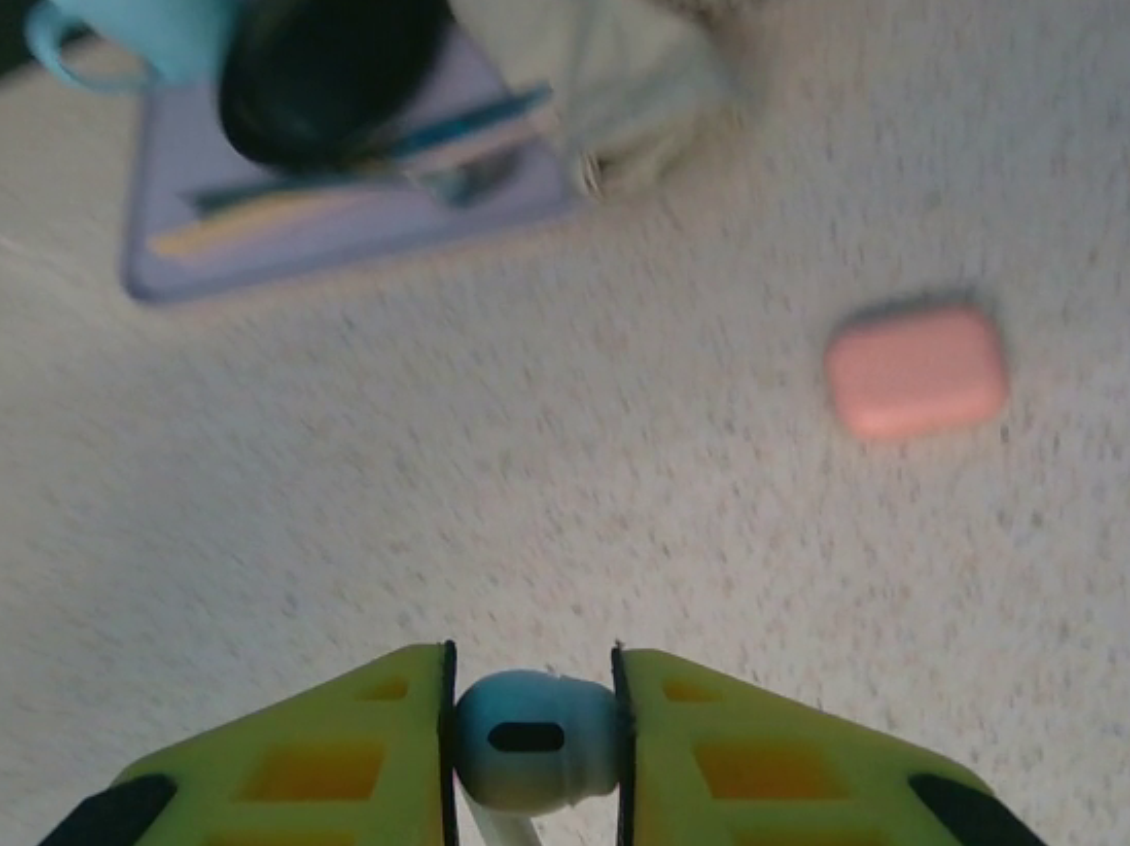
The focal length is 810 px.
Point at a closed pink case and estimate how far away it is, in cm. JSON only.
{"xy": [916, 369], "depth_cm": 28.5}
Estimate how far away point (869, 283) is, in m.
0.320
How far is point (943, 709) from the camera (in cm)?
27.6
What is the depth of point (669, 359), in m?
0.345
